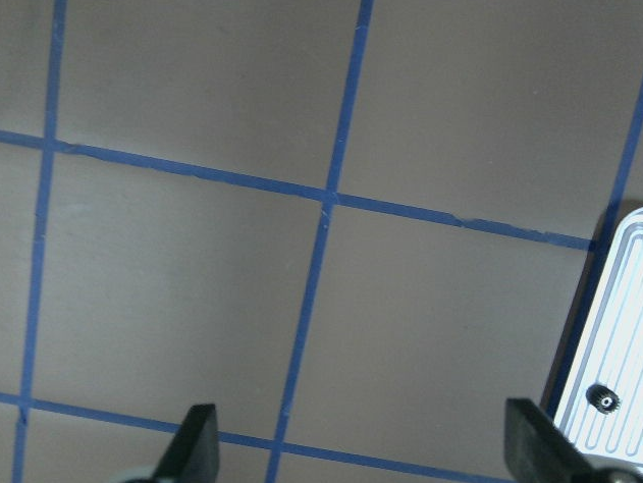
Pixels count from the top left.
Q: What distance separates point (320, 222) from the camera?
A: about 405 millimetres
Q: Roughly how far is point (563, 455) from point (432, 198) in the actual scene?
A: about 304 millimetres
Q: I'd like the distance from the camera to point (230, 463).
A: about 452 millimetres
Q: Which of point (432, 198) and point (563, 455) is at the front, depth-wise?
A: point (563, 455)
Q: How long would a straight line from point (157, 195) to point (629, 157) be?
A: about 396 millimetres
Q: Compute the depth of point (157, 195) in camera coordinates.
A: about 402 millimetres
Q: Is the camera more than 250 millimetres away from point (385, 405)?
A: yes
